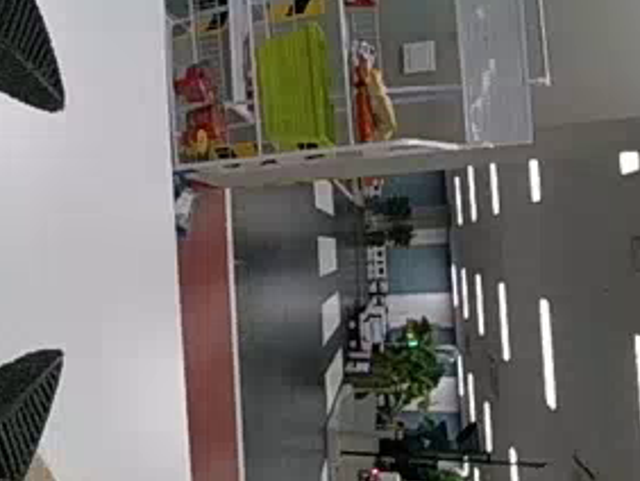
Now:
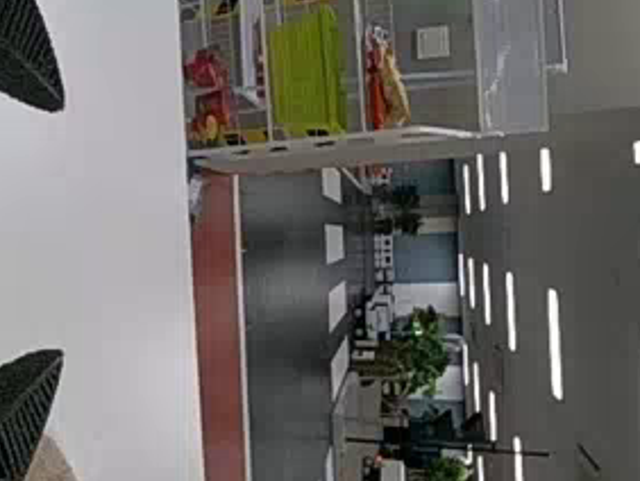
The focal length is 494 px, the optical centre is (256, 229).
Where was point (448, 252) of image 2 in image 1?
[440, 263]
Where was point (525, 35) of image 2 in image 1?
[508, 49]
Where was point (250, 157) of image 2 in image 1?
[241, 170]
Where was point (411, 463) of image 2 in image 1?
[407, 476]
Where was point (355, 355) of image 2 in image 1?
[349, 367]
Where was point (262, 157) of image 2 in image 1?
[252, 170]
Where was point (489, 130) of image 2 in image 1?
[475, 142]
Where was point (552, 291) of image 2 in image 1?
[544, 301]
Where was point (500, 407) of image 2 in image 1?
[495, 417]
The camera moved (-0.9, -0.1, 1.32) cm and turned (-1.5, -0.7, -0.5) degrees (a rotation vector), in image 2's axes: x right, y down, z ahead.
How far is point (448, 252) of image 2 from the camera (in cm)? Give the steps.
In image 1: (440, 263)
Lens distortion: small
With the camera's turn undone = (440, 263) rotated by (1.5, 0.7, 0.5) degrees = (446, 252)
Parallax in x = 446 - 448 = -2 px, too small to triangulate
Depth by eye ≈ 741.6 cm
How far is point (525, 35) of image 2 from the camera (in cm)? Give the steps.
In image 1: (508, 49)
Lens distortion: small
With the camera's turn undone = (508, 49) rotated by (1.5, 0.7, 0.5) degrees = (520, 35)
Parallax in x = 520 - 525 = -5 px, too small to triangulate
Depth by eye ≈ 152.0 cm
